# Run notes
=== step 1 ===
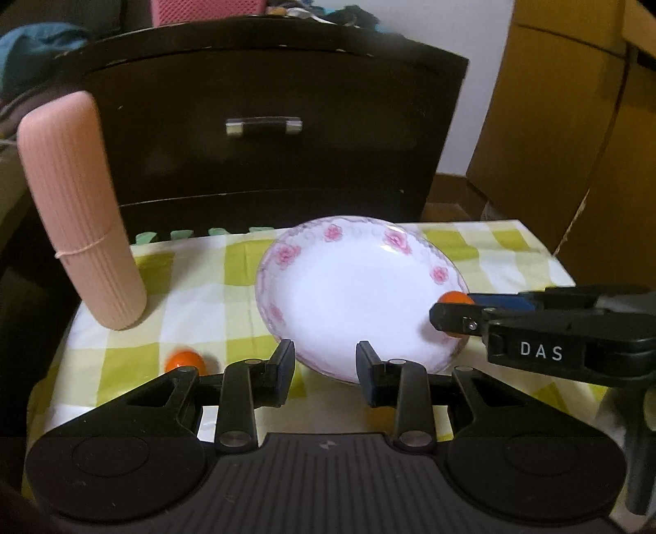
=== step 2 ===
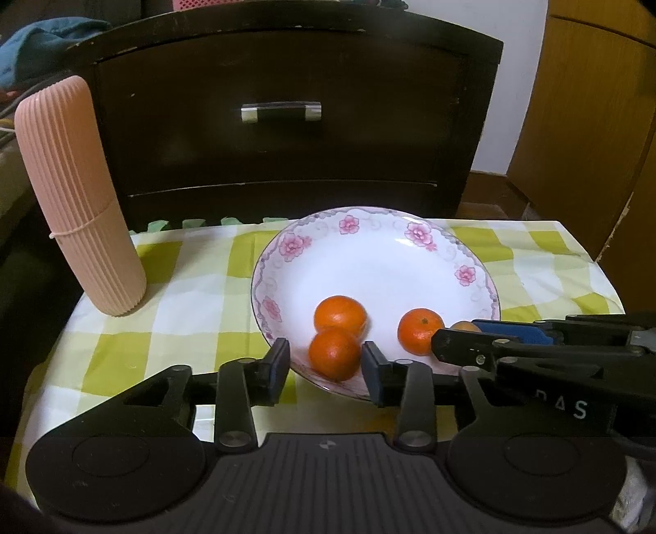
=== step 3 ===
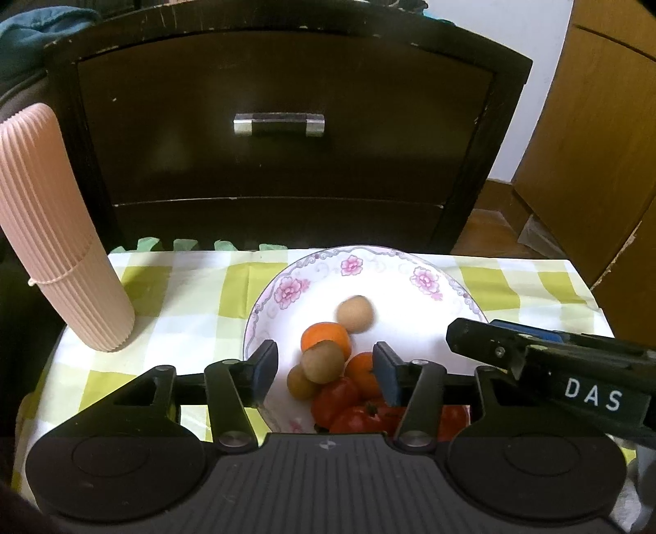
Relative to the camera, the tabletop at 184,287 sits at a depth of 9.8 in.
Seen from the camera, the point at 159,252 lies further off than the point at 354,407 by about 4.5 in.
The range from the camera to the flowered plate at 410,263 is 10.0 in.
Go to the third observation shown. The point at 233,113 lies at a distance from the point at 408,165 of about 8.2 in.
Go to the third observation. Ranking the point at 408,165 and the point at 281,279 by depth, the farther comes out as the point at 408,165.
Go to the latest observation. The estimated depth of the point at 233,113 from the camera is 10.6 in.
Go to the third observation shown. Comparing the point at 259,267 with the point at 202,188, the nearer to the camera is the point at 259,267.
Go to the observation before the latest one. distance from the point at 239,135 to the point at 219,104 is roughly 1.9 in
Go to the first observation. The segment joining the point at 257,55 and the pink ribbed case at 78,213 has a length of 10.1 in.
